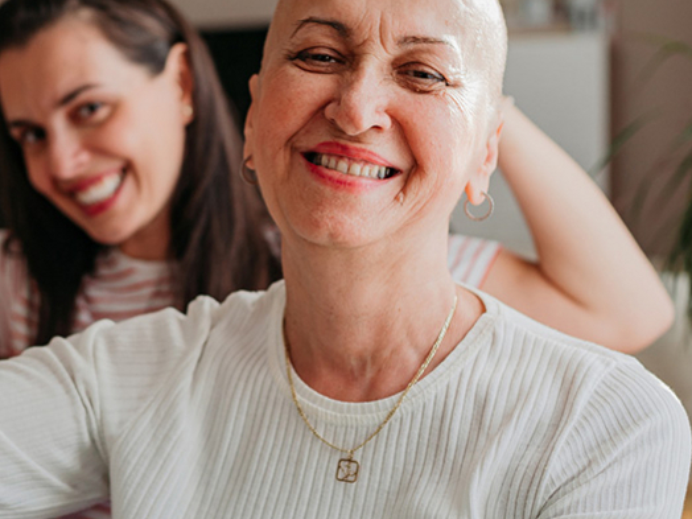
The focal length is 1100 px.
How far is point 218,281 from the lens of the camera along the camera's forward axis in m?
1.20

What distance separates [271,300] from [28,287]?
0.49 m

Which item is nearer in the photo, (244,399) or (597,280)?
(244,399)

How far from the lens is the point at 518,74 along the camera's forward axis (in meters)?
3.68

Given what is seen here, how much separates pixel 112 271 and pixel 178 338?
42 centimetres

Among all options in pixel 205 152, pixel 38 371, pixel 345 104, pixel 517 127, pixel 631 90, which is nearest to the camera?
pixel 345 104

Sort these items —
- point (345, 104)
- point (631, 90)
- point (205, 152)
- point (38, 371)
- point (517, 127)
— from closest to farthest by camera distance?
point (345, 104) < point (38, 371) < point (517, 127) < point (205, 152) < point (631, 90)

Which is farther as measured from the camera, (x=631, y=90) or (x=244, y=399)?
(x=631, y=90)

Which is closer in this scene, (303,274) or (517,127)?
(303,274)

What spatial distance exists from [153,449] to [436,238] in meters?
0.28

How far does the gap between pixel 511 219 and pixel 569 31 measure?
798 millimetres

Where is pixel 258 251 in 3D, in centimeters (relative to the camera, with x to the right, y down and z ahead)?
(-10, -1, 124)

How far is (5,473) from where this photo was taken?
2.77 ft

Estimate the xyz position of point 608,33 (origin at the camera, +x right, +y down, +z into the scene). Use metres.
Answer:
(0.90, -0.78, 3.87)

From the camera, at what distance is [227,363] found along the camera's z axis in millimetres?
895

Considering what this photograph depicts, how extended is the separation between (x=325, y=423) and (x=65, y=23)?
647 millimetres

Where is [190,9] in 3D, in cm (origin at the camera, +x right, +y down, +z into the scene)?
(-59, -94, 411)

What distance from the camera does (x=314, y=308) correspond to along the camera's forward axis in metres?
0.83

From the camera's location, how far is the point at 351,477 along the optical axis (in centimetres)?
80

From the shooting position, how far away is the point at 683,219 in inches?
68.7

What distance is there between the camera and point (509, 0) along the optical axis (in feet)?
12.2

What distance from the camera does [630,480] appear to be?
2.35ft

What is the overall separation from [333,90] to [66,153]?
1.77ft
